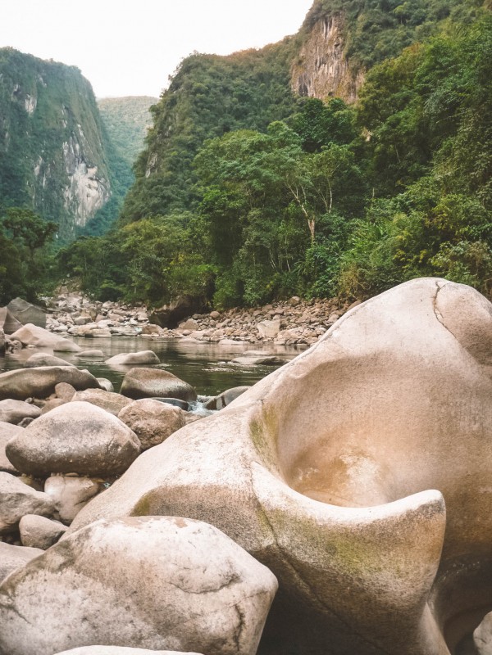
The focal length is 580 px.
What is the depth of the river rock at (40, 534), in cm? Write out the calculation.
Edge pixels: (18, 528), (67, 528)
Real size ≈ 33.5 cm
Size in pixels = 67 − 18 = 49 px
Depth = focal length × real size ÷ size in pixels = 580 × 33.5 ÷ 49 = 396.5 cm
